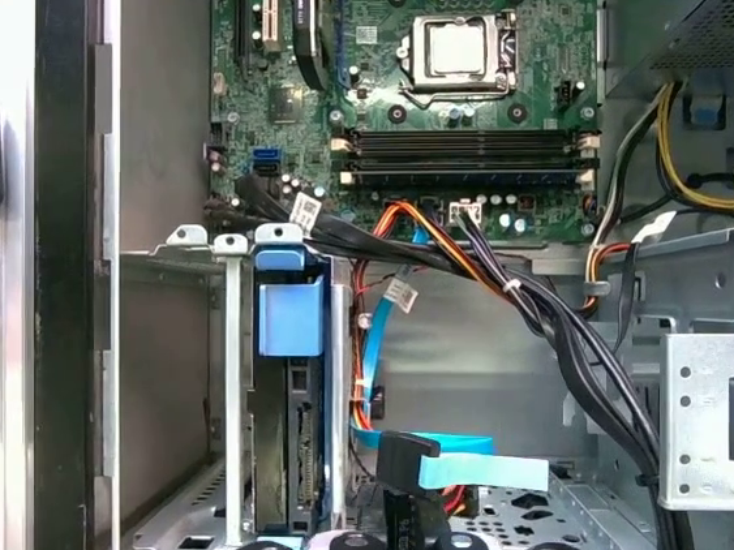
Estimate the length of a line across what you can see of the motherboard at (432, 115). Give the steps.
True span ≈ 24.5 cm
Edge pixels: (211, 115), (597, 115)
Span in the image = 597 − 211 = 386 px
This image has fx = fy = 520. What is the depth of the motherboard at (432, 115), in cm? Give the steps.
Distance from the camera = focal length × true span / span in the image = 520 × 24.5 / 386 = 33.0 cm
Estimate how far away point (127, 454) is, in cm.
22.3
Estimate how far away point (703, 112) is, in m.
0.327
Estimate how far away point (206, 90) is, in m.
0.332
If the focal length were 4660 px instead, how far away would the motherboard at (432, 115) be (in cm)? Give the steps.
Distance from the camera = focal length × true span / span in the image = 4660 × 24.5 / 386 = 295.8 cm
